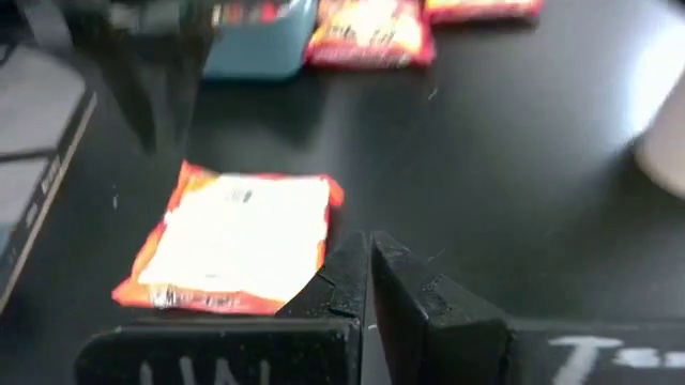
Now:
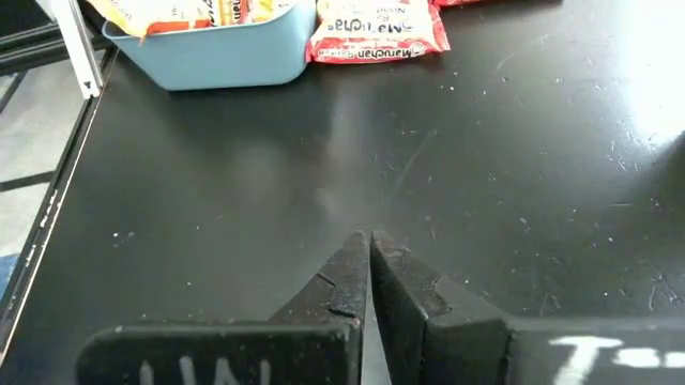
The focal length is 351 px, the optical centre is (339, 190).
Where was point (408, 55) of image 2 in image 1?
[395, 64]
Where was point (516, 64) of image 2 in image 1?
[493, 77]
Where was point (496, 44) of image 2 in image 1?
[477, 58]
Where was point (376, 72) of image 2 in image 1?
[366, 76]
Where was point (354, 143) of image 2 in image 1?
[342, 139]
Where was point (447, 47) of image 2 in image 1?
[433, 59]
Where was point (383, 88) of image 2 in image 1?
[372, 91]
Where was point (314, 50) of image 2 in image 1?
[310, 52]
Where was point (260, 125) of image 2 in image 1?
[256, 118]
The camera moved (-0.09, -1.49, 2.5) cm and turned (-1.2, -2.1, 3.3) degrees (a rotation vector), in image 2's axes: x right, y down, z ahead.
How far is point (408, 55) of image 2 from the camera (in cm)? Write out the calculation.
Same point in image 1: (395, 64)
Lens distortion: small
With the camera's turn undone = (395, 64) rotated by (1.2, 2.1, -3.3) degrees = (401, 51)
Disparity in x = 401 − 408 = -7 px, too small to triangulate
Estimated depth ≈ 34.6 cm
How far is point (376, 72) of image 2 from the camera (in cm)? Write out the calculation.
Same point in image 1: (366, 76)
Lens distortion: small
With the camera's turn undone = (366, 76) rotated by (1.2, 2.1, -3.3) degrees = (372, 66)
Disparity in y = 66 − 72 = -6 px, too small to triangulate
Estimated depth ≈ 35.4 cm
